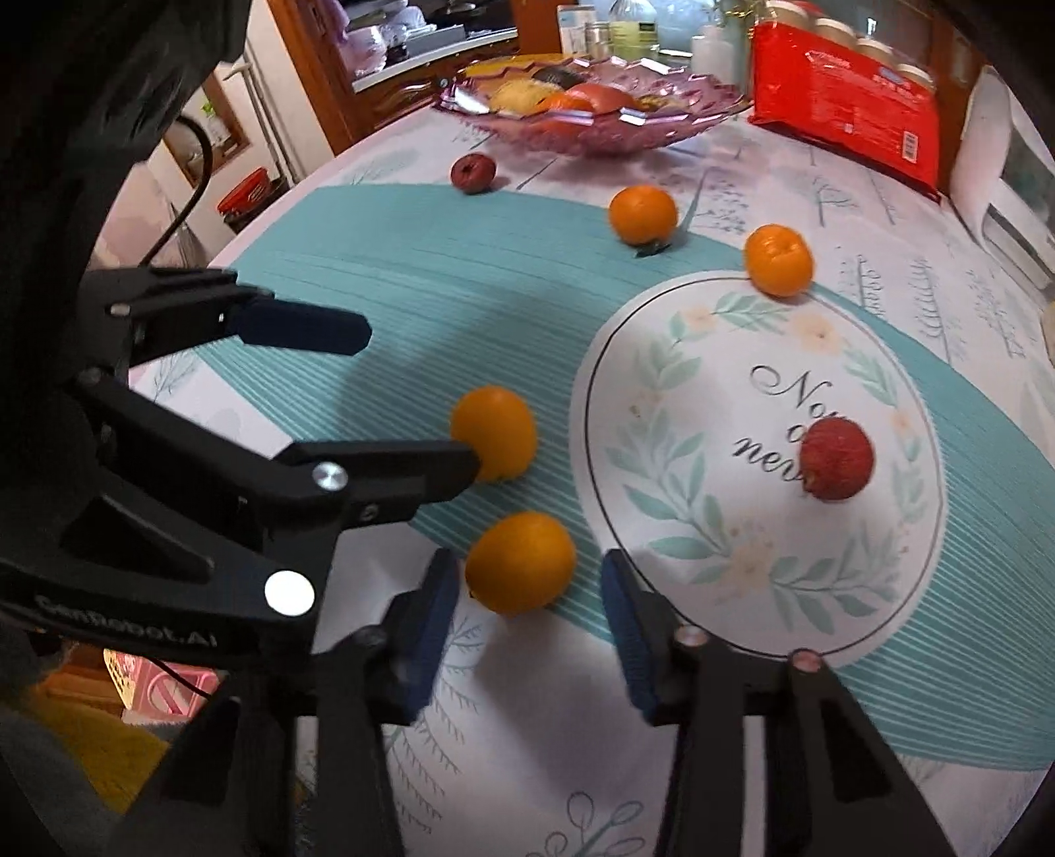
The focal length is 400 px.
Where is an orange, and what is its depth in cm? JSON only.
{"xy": [521, 563], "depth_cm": 11.8}
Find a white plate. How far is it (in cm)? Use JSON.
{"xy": [697, 394], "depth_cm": 16.4}
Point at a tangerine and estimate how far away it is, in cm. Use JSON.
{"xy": [643, 212], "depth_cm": 18.3}
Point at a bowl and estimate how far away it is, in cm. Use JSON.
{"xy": [566, 123], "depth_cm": 19.1}
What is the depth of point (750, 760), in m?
0.098
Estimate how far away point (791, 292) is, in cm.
16.8
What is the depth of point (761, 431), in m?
0.152
